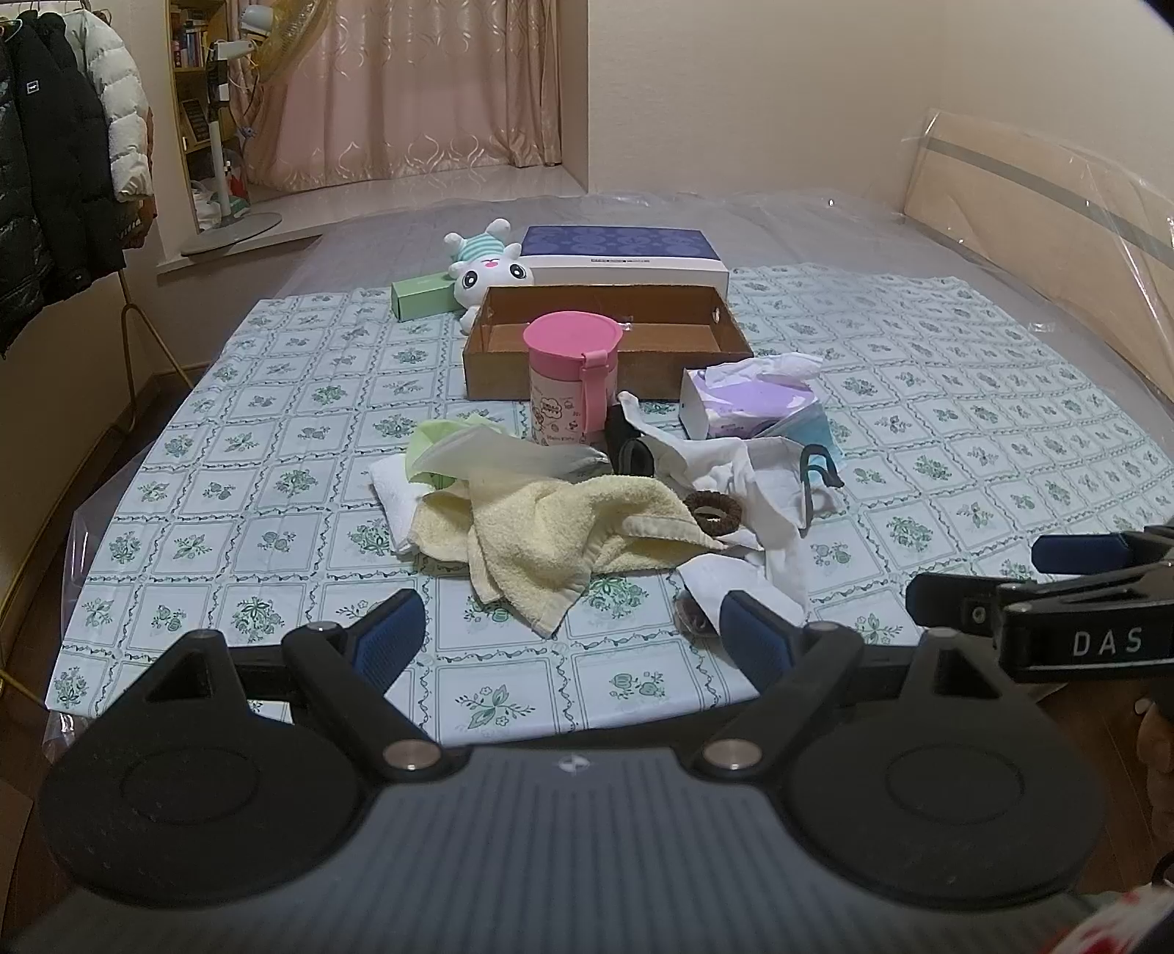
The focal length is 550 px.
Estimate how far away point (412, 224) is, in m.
1.285
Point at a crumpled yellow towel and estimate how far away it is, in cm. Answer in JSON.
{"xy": [557, 536], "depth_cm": 41.8}
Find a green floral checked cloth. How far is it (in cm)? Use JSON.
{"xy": [293, 412], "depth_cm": 62.9}
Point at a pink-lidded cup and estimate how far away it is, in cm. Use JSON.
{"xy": [568, 382], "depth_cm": 48.8}
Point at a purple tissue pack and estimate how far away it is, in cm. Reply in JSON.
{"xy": [748, 404], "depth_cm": 52.2}
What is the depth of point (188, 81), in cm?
122.9
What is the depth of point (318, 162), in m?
1.951
